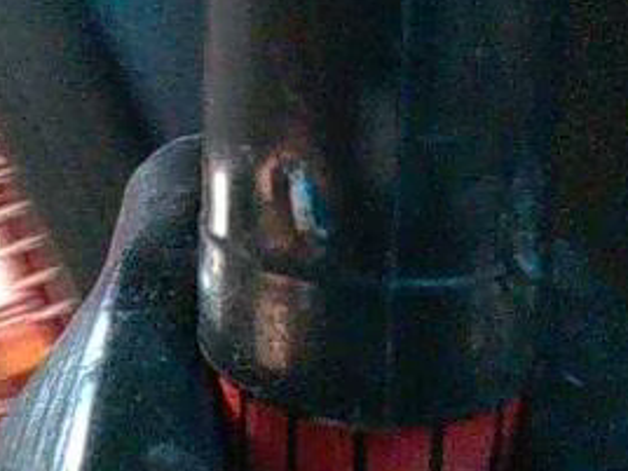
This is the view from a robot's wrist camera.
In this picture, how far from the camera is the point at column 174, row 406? Around 6.0 centimeters.
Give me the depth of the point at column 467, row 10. Around 5.6 centimeters.
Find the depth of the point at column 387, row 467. Around 6.1 centimeters.
